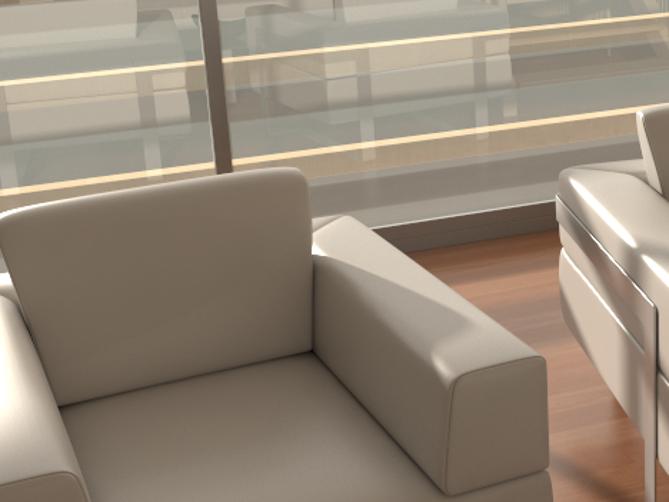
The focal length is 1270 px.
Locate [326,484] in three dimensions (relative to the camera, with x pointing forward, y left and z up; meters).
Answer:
(2.02, 0.01, -0.36)

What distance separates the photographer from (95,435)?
7.39 feet

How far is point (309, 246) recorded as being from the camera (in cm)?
248

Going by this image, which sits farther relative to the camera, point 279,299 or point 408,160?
point 408,160

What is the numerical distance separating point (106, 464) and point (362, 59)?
2.11m

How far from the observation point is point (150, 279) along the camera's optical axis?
2.38 meters

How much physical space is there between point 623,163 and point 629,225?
46cm

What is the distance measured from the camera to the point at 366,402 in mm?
2257

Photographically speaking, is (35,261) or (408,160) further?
(408,160)

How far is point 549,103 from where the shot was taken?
13.7ft

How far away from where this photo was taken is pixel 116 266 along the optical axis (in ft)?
7.77

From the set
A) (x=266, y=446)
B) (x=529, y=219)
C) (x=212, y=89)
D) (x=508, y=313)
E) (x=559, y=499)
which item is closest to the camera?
(x=266, y=446)

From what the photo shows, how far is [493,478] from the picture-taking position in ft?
6.55

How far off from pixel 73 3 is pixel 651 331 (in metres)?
2.13

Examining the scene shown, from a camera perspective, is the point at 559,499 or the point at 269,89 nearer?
the point at 559,499

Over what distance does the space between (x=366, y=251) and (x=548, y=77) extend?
1.88 metres

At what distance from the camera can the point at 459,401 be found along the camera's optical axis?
1.93m

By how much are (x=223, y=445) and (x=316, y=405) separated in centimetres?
20

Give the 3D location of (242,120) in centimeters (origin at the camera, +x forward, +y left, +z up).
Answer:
(394, 28, 40)

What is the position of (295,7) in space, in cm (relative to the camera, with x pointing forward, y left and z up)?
(388, 12, 74)

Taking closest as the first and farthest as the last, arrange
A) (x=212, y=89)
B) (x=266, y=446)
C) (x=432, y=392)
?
(x=432, y=392) < (x=266, y=446) < (x=212, y=89)

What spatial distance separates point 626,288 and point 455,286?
1431 millimetres

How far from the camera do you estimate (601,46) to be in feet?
13.7
